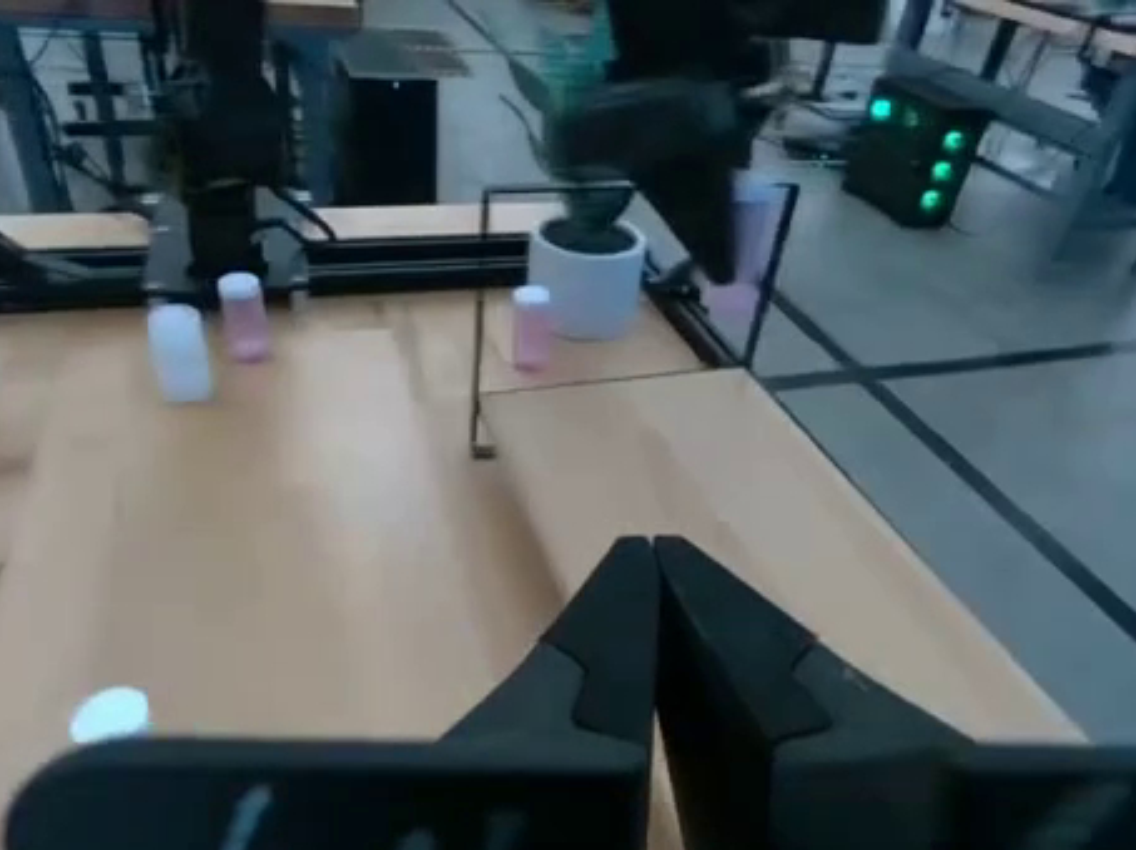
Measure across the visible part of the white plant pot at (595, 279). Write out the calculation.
True size ≈ 9.3 cm
Opposite edges: (530, 280), (640, 280)
Apparent size = 640 − 530 = 110 px
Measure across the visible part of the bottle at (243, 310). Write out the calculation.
True size ≈ 6.7 cm
Opposite edges: (239, 275), (250, 362)
Apparent size = √((250 − 239)² + (362 − 275)²) = 88 px
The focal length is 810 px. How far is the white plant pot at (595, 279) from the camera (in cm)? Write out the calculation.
Depth = focal length × true size / apparent size = 810 × 9.3 / 110 = 68.5 cm
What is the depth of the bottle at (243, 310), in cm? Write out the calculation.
Depth = focal length × true size / apparent size = 810 × 6.7 / 88 = 61.7 cm
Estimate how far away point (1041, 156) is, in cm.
408.3
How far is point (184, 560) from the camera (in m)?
0.45
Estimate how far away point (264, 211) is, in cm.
67.8
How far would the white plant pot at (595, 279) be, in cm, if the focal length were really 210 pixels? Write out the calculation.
Depth = focal length × true size / apparent size = 210 × 9.3 / 110 = 17.8 cm
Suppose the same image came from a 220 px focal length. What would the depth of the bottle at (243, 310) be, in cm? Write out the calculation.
Depth = focal length × true size / apparent size = 220 × 6.7 / 88 = 16.8 cm
